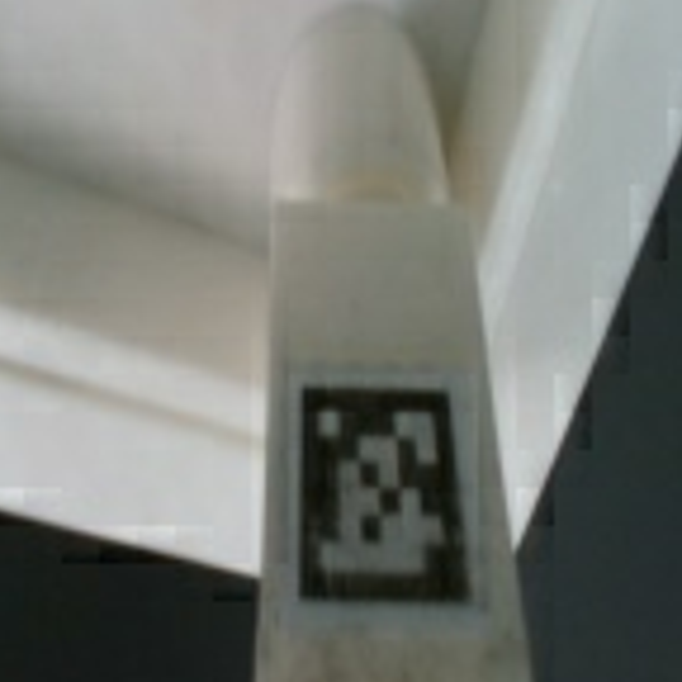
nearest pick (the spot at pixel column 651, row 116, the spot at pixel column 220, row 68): spot at pixel column 651, row 116
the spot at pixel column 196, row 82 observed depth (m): 0.145
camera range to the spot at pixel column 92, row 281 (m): 0.142
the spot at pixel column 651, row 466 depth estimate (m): 0.195
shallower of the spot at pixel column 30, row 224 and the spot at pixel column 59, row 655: spot at pixel column 30, row 224
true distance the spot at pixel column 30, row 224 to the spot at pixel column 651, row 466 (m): 0.152
